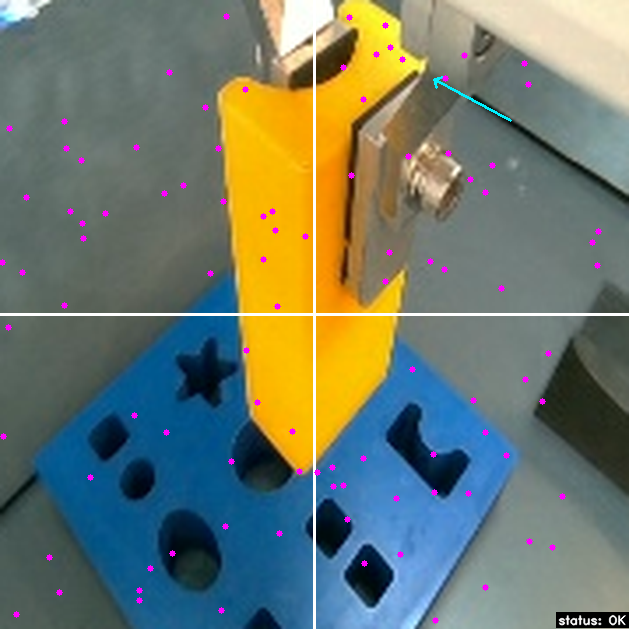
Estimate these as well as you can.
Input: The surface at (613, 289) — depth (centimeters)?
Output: 45.4 cm
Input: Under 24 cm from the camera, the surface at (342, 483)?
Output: No
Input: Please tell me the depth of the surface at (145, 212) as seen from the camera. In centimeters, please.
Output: 44.5 cm
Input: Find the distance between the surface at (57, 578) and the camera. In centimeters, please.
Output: 36.6 cm
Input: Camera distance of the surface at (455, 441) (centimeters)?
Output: 36.9 cm
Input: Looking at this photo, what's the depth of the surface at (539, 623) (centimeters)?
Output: 36.0 cm
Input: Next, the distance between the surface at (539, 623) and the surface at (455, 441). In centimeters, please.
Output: 10.7 cm
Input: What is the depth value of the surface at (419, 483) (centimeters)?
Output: 35.3 cm
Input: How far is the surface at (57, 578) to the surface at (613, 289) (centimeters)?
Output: 45.5 cm
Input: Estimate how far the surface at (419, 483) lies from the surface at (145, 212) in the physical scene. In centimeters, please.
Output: 26.6 cm
